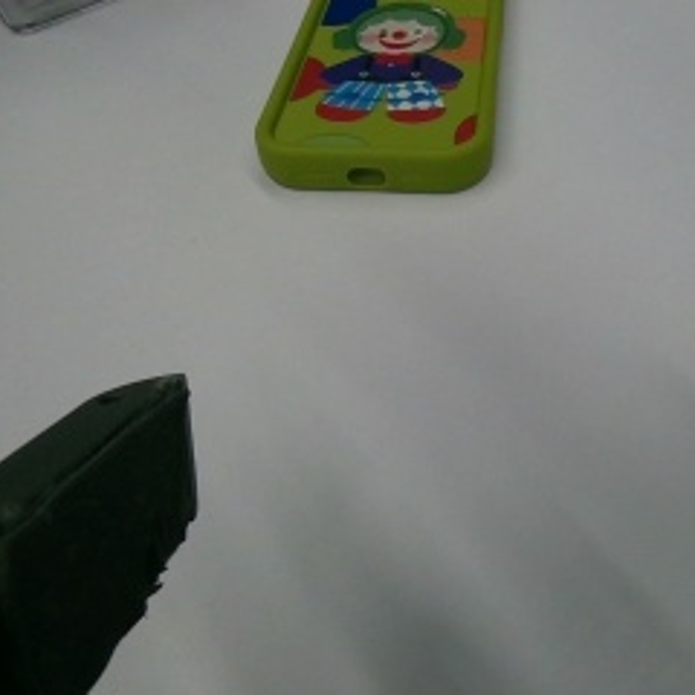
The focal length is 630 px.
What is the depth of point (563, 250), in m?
0.18
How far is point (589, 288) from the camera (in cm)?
17.1
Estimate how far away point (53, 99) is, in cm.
24.0
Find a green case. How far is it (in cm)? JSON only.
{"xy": [380, 114], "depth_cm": 20.2}
